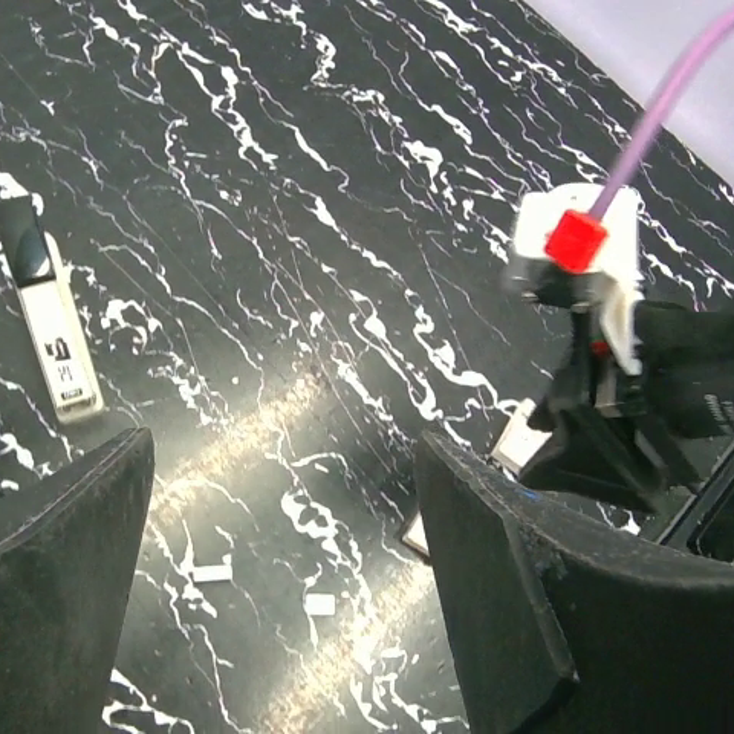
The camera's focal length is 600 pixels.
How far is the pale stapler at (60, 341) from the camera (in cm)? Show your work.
Actual size ≈ 15.4 cm
Endpoints: (16, 198), (85, 420)
Size in the image = √((85 - 16)² + (420 - 198)²) = 232 px
Distance from the camera = focal length · actual size / size in the image = 600 · 15.4 / 232 = 39.8 cm
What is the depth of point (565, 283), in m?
0.23
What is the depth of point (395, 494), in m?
0.43
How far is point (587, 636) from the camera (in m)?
0.06
